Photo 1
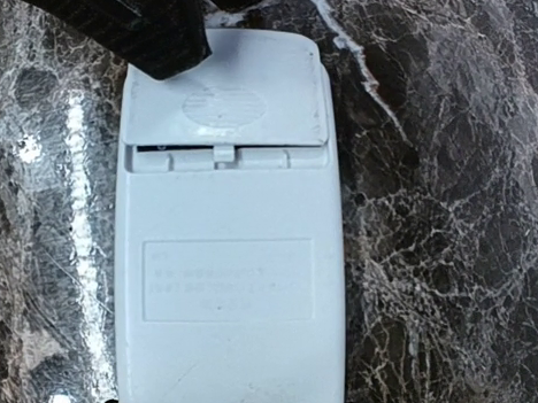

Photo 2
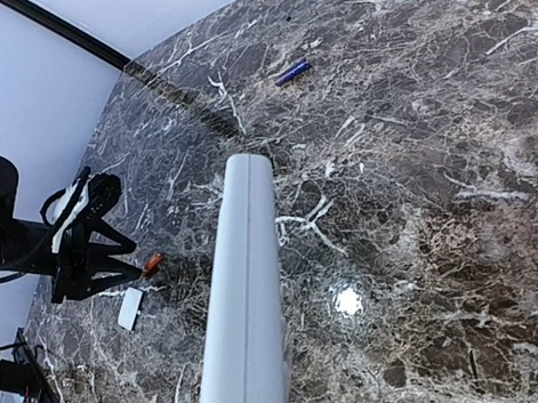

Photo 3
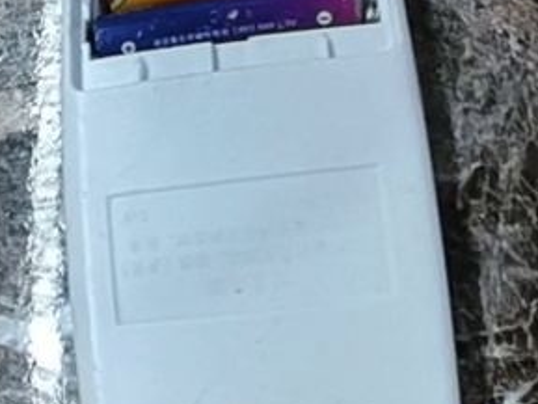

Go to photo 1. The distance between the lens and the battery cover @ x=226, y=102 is 9.2 cm.
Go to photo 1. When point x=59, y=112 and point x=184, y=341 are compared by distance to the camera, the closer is point x=184, y=341.
